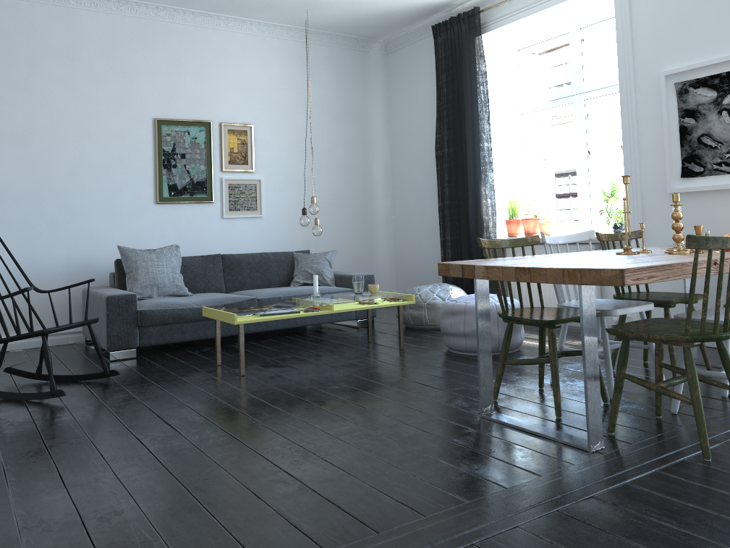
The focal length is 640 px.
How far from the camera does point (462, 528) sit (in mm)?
1961

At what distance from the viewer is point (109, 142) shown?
5.74 metres

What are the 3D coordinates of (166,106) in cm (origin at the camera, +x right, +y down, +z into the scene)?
(-192, -161, 599)

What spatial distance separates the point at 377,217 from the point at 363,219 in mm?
192

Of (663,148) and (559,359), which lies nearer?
(559,359)

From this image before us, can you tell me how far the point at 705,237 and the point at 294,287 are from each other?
13.6 feet

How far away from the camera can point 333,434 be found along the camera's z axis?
289 cm

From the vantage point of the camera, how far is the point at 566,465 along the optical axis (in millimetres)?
2421

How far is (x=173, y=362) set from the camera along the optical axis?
4.65 m

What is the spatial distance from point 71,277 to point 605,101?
4.96m

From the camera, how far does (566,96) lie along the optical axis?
5.83 m

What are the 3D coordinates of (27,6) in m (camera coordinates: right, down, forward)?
(-2.93, -2.31, 5.30)

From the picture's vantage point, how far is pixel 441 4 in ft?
19.9

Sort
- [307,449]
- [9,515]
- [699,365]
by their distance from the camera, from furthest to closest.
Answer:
1. [699,365]
2. [307,449]
3. [9,515]

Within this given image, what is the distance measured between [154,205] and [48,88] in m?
1.36

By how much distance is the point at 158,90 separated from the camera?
595cm

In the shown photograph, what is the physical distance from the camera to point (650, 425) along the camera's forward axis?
2845 millimetres

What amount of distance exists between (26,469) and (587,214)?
4787mm

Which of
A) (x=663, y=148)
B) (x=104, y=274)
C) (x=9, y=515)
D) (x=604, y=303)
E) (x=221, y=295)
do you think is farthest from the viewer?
(x=104, y=274)

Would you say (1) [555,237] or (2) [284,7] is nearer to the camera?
(1) [555,237]

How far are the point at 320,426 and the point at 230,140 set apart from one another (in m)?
4.09

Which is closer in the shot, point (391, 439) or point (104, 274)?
point (391, 439)

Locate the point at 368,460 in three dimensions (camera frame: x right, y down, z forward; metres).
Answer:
(0.01, 0.71, 2.55)
